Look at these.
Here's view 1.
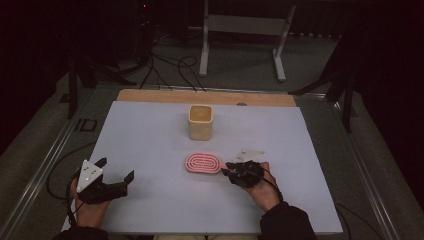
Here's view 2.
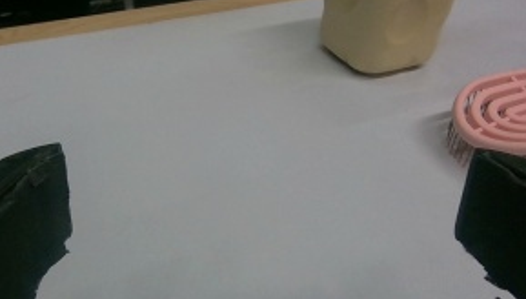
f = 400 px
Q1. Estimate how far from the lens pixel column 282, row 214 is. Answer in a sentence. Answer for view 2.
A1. Pixel column 282, row 214 sits about 22.6 cm away.

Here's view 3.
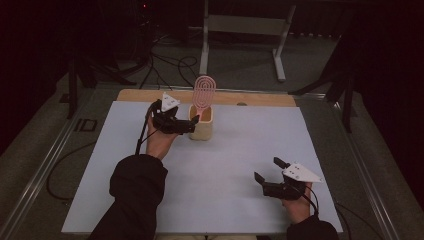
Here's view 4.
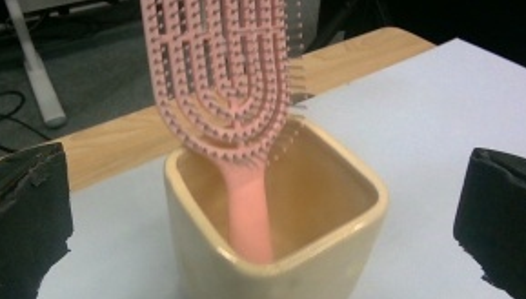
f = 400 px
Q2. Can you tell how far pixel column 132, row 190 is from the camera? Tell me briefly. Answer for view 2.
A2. Roughly 23.1 cm from the viewpoint.

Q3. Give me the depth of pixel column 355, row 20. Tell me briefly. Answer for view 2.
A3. Looks like 32.4 cm.

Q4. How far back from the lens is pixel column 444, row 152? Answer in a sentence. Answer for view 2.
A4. I'd say 27.8 cm.

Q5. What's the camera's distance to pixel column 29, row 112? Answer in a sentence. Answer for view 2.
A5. The camera is 28.4 cm from pixel column 29, row 112.

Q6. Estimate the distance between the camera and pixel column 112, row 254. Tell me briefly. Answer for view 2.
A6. 19.7 cm from the camera.

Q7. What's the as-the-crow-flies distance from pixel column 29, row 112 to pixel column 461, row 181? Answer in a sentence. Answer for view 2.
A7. That's roughly 30.4 cm.

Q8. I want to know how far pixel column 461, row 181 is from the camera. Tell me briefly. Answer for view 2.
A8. 25.6 cm, roughly.

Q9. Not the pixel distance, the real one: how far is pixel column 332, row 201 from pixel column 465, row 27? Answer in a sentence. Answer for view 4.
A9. They're about 111.1 cm apart.

